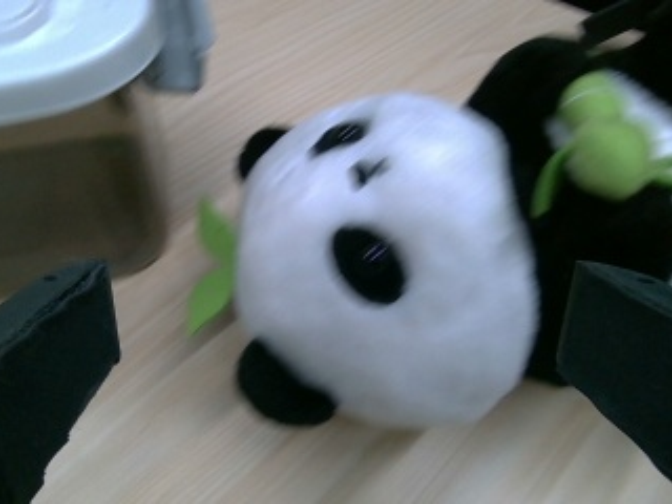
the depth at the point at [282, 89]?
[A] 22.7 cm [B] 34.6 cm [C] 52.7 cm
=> [B] 34.6 cm
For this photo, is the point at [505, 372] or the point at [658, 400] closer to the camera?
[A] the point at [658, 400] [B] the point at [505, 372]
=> [A] the point at [658, 400]
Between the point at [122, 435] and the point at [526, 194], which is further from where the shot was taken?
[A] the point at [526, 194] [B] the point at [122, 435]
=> [B] the point at [122, 435]
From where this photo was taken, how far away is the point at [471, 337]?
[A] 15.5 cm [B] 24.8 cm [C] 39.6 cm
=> [A] 15.5 cm
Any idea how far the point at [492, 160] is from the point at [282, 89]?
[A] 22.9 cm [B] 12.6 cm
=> [A] 22.9 cm
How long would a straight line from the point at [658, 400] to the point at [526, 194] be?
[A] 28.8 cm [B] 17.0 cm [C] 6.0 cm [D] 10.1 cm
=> [D] 10.1 cm
